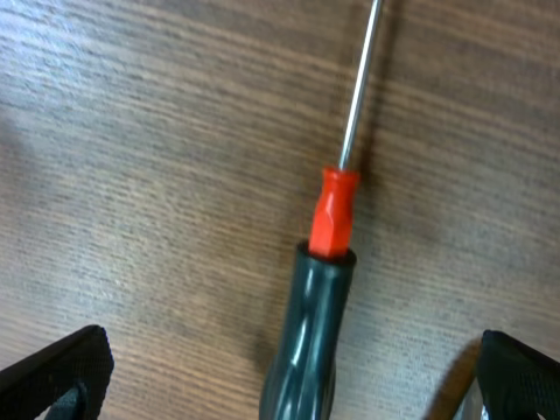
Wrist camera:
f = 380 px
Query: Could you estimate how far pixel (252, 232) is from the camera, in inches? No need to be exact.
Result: 5 inches.
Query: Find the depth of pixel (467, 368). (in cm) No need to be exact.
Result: 13 centimetres.
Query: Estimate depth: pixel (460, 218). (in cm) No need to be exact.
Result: 11 centimetres.
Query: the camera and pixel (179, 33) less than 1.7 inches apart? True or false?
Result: False.
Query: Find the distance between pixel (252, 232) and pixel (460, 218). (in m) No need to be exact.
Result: 0.06 metres.
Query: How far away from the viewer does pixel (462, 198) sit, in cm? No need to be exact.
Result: 11 centimetres.
